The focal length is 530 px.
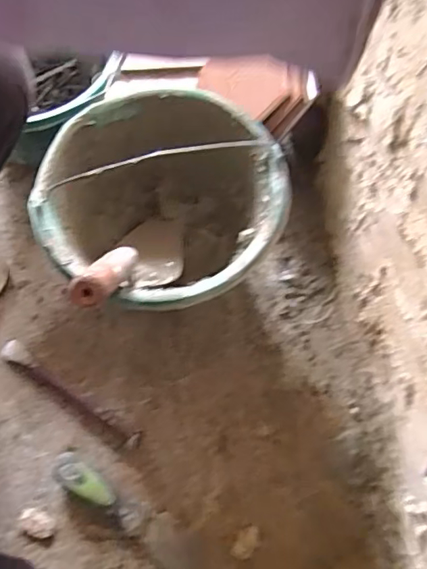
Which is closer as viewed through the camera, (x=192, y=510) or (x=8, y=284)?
(x=192, y=510)

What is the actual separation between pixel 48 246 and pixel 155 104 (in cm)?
22.3

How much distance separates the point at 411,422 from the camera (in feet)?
1.647

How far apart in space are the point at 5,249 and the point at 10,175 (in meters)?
0.119

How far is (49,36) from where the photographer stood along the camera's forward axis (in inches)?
8.11

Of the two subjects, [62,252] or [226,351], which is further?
[226,351]

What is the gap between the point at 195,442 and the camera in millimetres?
635

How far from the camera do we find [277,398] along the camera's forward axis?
0.658m

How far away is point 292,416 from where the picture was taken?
2.134ft

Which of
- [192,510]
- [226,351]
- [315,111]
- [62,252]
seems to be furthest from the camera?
[315,111]

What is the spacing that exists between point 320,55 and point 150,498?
535 mm

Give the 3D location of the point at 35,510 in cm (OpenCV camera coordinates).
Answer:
(-19.7, 24.3, 60.1)

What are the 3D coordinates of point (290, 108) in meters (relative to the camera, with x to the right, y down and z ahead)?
(0.093, -0.215, 0.627)

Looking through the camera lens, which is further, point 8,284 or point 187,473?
point 8,284

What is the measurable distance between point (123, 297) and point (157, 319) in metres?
0.175

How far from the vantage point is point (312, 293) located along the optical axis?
0.707 meters

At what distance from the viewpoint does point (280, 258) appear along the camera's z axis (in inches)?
28.64

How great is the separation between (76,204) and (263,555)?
43.0 centimetres

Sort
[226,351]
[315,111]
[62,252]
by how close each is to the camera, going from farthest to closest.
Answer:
1. [315,111]
2. [226,351]
3. [62,252]

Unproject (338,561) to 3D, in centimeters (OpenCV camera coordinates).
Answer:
(12.5, 28.1, 61.2)

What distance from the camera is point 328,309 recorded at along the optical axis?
2.296 ft

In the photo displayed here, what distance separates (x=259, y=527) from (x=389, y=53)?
493 millimetres

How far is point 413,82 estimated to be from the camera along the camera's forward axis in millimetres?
427
